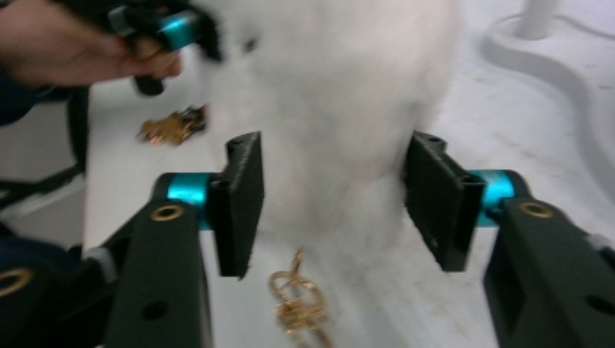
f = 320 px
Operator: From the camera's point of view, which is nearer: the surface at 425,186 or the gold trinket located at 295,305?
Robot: surface at 425,186
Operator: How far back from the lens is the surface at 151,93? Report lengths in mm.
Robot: 283
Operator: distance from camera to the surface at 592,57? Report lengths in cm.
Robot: 19.7
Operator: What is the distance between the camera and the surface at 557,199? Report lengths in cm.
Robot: 15.6
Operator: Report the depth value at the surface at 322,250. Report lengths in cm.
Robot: 16.7
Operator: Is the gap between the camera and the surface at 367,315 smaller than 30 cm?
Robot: Yes
